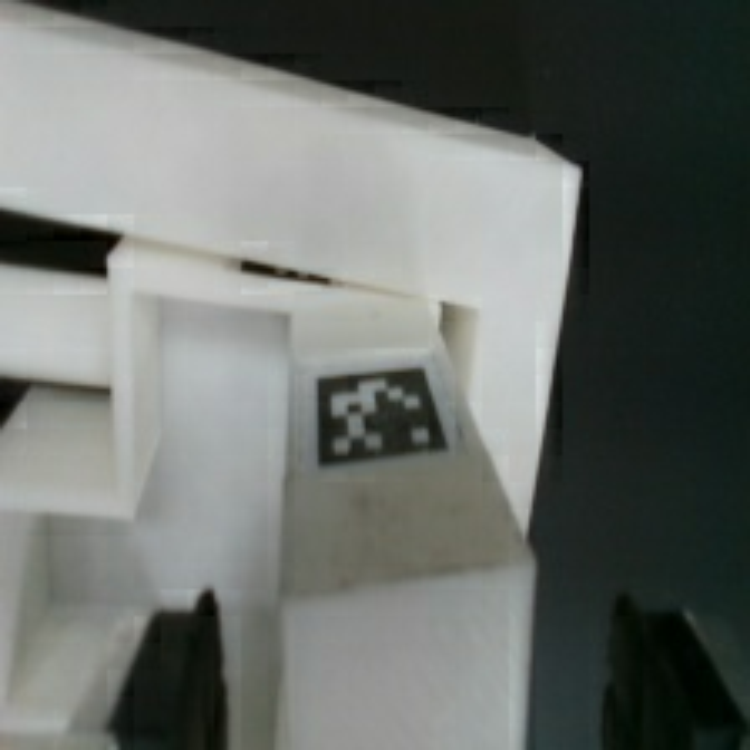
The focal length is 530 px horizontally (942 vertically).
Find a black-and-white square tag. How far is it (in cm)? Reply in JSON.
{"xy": [373, 416], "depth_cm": 8.6}
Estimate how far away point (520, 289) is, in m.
0.119
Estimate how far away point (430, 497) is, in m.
0.071
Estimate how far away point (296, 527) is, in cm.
6.7
